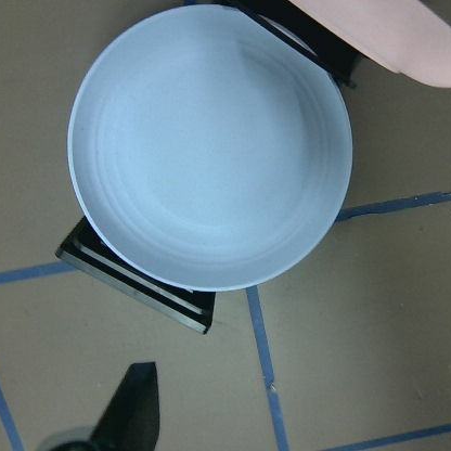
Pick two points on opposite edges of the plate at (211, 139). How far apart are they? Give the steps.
Real size ≈ 20.2 cm
Opposite edges: (89, 70), (323, 234)
Size in the image = sqrt((323 - 89)^2 + (234 - 70)^2) = 286 px
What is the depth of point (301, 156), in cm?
39.4
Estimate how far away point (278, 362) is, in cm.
46.6
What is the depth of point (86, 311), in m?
0.436
